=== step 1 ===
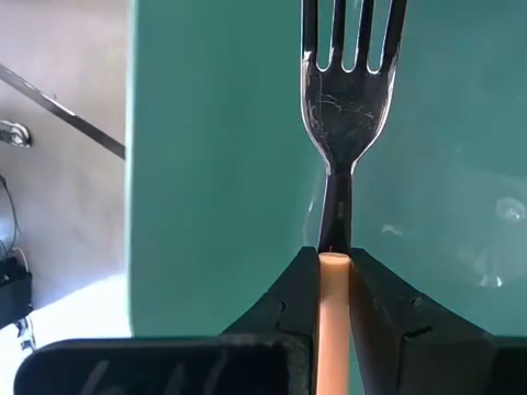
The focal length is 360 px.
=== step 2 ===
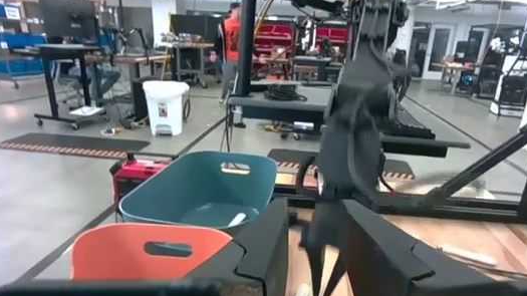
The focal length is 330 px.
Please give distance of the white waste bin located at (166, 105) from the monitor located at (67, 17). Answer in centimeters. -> 145.3
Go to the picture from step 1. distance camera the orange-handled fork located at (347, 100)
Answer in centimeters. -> 9.0
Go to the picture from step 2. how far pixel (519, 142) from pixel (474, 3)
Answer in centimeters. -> 587.0
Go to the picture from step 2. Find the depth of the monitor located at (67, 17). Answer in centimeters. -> 378.9
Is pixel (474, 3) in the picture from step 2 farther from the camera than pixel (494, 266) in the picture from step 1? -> yes
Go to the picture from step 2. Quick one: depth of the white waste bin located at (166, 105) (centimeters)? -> 379.8
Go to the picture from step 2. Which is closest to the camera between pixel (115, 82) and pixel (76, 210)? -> pixel (76, 210)
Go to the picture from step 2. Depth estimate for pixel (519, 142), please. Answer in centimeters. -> 59.3
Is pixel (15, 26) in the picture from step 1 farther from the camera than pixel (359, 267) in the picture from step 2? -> yes
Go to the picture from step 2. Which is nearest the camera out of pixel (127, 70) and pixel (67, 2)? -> pixel (67, 2)
